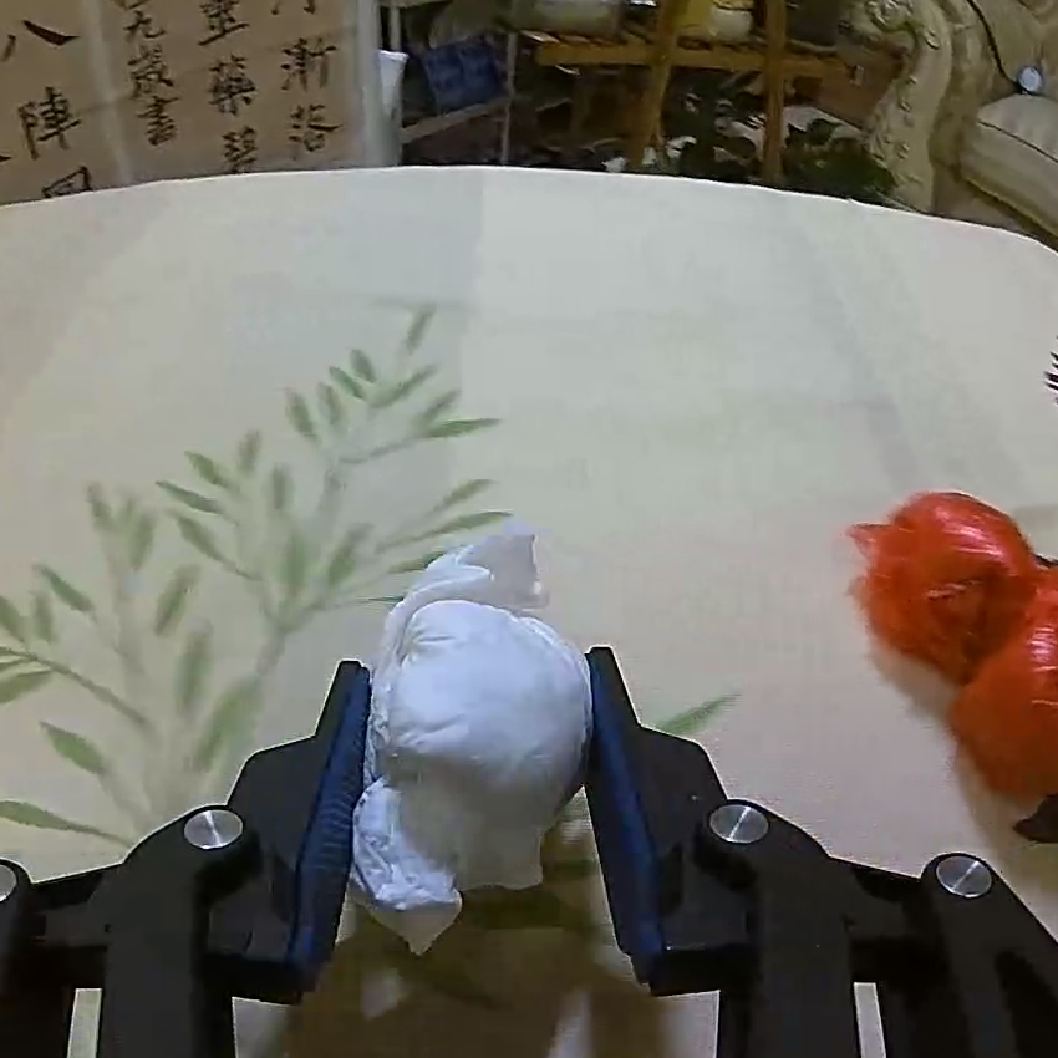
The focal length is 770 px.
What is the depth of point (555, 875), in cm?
12.4
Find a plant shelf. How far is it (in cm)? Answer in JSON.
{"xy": [664, 8], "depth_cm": 90.4}
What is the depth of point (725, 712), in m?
0.146
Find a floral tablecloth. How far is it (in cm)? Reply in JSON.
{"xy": [91, 356], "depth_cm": 22.5}
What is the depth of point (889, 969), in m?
0.060
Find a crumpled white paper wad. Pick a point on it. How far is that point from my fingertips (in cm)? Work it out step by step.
Where the fingertips would meet: pixel (470, 692), depth ≈ 13.1 cm
Crumpled white paper wad: pixel (483, 742), depth ≈ 8.9 cm
Ahead = object depth - fingertip depth = 8.9 - 13.1 = -4.2 cm
Right of the fingertips ≈ 0.2 cm
Down from the fingertips ≈ -0.5 cm
Straight-line distance = sqrt(ahead^2 + right^2 + down^2) = sqrt((-4.2)^2 + 0.2^2 + (-0.5)^2) = 4.2 cm
